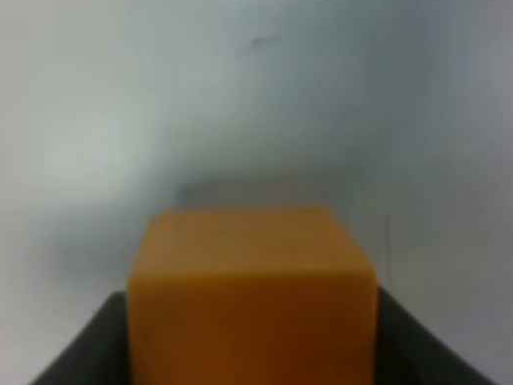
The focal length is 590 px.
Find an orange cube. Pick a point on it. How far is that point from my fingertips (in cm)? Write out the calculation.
Where the fingertips would meet: pixel (239, 324), depth ≈ 12.0 cm
Orange cube: pixel (252, 303), depth ≈ 9.7 cm
Ahead = object depth - fingertip depth = 9.7 - 12.0 = -2.3 cm
Right of the fingertips ≈ 0.1 cm
Down from the fingertips ≈ -0.9 cm
Distance = sqrt(ahead^2 + right^2 + down^2) = sqrt((-2.3)^2 + 0.1^2 + (-0.9)^2) = 2.5 cm
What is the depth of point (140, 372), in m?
0.098
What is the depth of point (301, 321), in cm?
9.7
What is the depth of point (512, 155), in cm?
14.0
